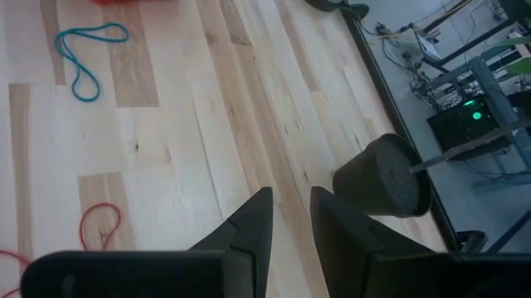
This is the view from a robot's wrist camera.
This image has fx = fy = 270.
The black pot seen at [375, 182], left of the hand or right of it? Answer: right
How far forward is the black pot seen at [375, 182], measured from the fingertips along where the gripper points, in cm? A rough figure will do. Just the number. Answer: 22
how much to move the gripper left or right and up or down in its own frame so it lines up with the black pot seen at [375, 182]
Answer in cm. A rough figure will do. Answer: right by 13 and down by 11
